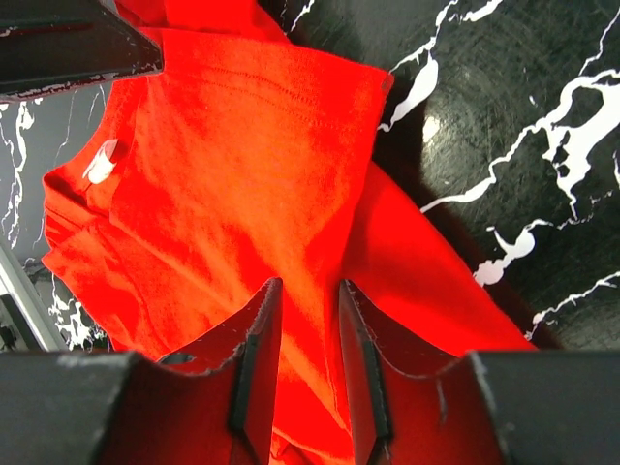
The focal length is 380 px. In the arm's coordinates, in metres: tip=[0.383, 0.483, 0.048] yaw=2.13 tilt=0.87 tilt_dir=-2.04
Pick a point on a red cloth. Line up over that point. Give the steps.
Red cloth: at (244, 181)
Where the gripper would land: (320, 281)
Offset right in the image ≈ -0.043 m
Offset up in the image ≈ 0.041 m
Image right, in the arm's axes = (cos(yaw), sin(yaw)) = (cos(2.13), sin(2.13)) = (-0.531, 0.848)
Image up, in the arm's axes = (-sin(yaw), cos(yaw)) = (-0.848, -0.531)
Move = offset right · image right + offset up · image up = -0.043 · (-0.531, 0.848) + 0.041 · (-0.848, -0.531) = (-0.012, -0.058) m
Goal = tip + move = (0.383, 0.483) + (-0.012, -0.058) = (0.371, 0.425) m
Distance to move = √((-0.012)² + (-0.058)²) = 0.059 m
Lined up before the move (within 0.02 m)? 0.059 ≥ 0.02, so no
